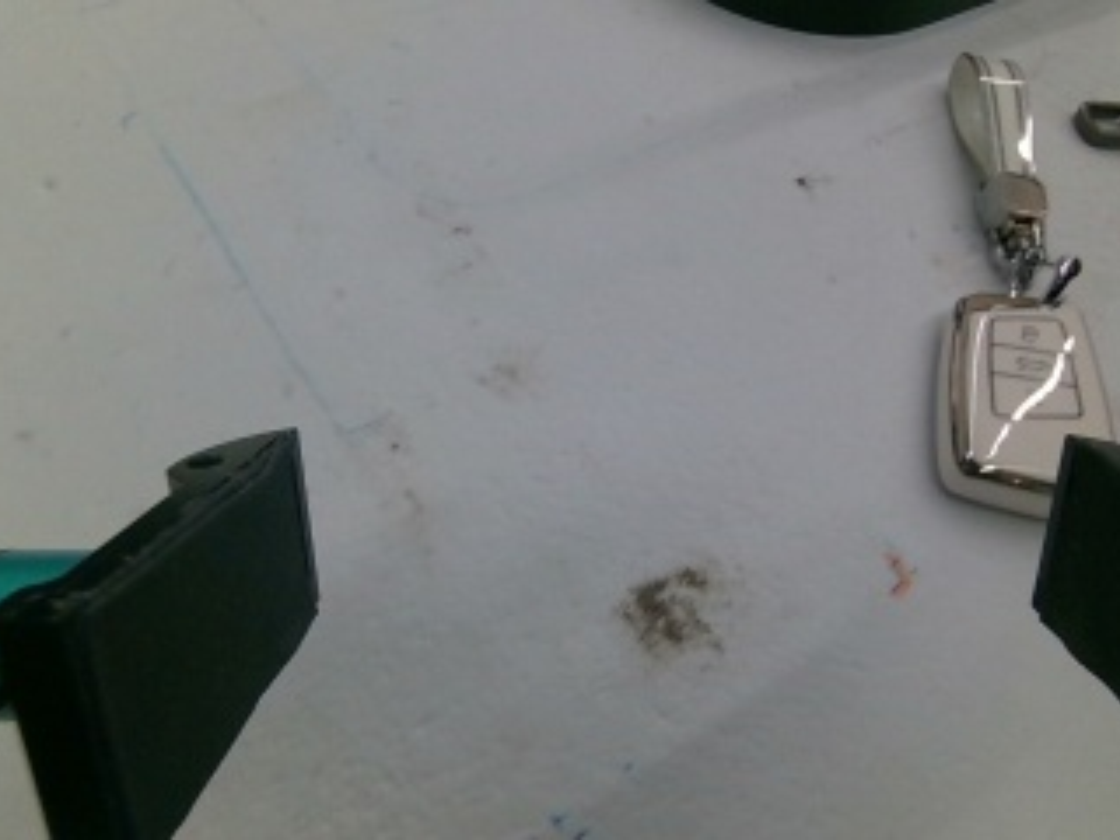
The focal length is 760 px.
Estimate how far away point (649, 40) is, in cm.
29.3
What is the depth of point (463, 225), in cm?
22.8
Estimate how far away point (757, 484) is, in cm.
18.8
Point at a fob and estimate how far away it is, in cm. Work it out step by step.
Position in the image: (1023, 397)
Edge pixels: (939, 406), (1107, 406)
Span in the image = 1107 − 939 = 168 px
Real span ≈ 4.2 cm
Depth = focal length × real span ÷ span in the image = 760 × 4.2 ÷ 168 = 19.0 cm
